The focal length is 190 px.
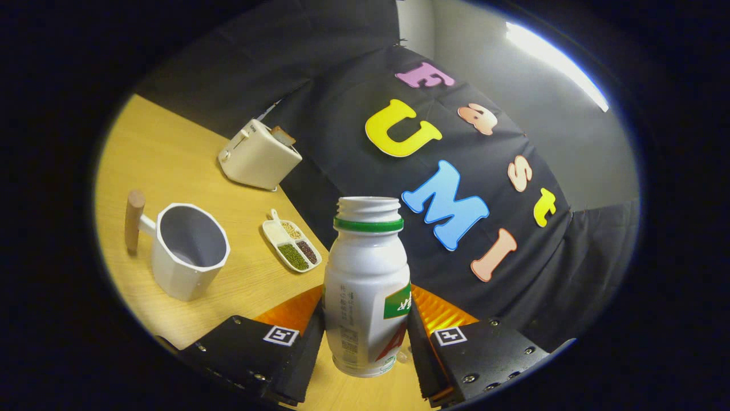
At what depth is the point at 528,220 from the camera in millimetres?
692

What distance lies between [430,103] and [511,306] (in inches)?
50.49

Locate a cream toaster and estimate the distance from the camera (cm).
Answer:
[259, 155], 39.5 cm

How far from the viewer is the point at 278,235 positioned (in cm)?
40.2

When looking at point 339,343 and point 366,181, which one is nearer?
point 339,343

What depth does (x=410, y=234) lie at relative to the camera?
72.7cm

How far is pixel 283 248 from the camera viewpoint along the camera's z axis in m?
0.376

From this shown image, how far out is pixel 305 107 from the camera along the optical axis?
0.831 metres

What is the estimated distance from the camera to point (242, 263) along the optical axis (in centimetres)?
25.2

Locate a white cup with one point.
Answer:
[188,251]

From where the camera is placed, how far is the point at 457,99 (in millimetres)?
783

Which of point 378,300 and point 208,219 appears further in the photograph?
point 208,219

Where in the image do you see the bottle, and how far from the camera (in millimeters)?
(366,285), 91 millimeters

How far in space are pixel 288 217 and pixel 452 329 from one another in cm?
58.5

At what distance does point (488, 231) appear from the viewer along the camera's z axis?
70.3cm

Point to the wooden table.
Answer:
(170, 154)

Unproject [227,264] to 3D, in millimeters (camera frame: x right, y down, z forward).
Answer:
(-222, 91, 220)

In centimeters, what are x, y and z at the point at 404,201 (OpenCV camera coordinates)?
(14.0, -5.2, 74.1)

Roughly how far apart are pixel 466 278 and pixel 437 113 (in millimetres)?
911

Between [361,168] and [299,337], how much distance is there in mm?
756

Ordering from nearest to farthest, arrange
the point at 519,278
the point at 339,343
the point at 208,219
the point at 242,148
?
the point at 339,343 < the point at 208,219 < the point at 242,148 < the point at 519,278
